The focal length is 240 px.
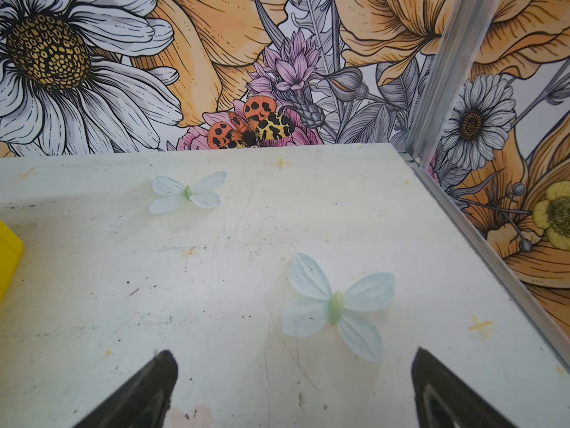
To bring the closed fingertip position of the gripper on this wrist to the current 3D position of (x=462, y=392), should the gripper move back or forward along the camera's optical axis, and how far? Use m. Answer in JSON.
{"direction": "back", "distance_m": 0.029}

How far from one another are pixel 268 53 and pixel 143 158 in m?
0.25

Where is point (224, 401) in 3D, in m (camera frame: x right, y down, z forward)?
(-0.043, 0.125, 0.166)

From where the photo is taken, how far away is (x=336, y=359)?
184mm

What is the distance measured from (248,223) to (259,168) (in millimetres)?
117

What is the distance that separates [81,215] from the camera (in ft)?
1.01

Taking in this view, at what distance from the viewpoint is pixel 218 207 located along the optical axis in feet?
1.04

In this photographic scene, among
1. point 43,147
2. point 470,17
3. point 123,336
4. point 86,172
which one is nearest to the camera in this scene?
point 123,336

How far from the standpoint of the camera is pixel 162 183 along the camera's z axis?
35.4 cm

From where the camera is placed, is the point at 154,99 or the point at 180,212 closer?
the point at 180,212

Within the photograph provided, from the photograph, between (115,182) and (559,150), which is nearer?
(559,150)

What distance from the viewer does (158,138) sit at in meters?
0.43

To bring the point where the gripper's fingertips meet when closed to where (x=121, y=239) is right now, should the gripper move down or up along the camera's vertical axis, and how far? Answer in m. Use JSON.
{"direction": "up", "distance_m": 0.027}

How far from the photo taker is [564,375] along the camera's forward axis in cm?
17.2

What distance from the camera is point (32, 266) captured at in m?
0.25

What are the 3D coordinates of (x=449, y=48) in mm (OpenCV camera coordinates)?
(241, -226, 354)

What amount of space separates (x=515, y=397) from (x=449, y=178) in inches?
12.60

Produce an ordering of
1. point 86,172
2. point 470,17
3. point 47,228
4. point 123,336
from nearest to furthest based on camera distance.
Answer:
1. point 123,336
2. point 47,228
3. point 470,17
4. point 86,172

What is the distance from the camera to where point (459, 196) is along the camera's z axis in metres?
0.38

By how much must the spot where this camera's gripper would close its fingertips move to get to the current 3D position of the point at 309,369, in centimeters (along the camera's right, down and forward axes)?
(1.7, 5.7, 8.7)

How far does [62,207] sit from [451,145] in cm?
57.8

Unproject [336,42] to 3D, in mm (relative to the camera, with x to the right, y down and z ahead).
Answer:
(77, -234, 360)

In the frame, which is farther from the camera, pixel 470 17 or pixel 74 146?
pixel 74 146

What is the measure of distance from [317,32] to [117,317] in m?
0.40

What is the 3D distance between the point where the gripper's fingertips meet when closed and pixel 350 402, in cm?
11.1

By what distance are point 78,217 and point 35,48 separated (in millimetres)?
229

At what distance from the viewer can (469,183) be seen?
36.2 cm
